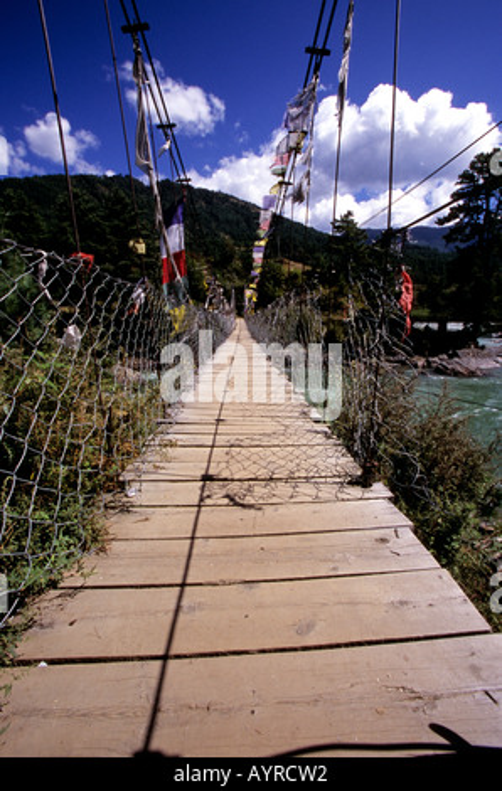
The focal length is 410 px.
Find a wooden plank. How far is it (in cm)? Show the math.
Pixel: (248, 616)
Endpoints: (29, 633), (470, 606)
Size in pixels = sqrt((470 - 29)^2 + (633 - 606)^2) = 442 px
Physical size ≈ 115.0 cm
Distance = focal length * physical size / size in pixels = 410 * 115.0 / 442 = 106.7 cm
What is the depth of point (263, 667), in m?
0.969
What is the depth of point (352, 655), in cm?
99.2
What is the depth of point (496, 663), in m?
0.982
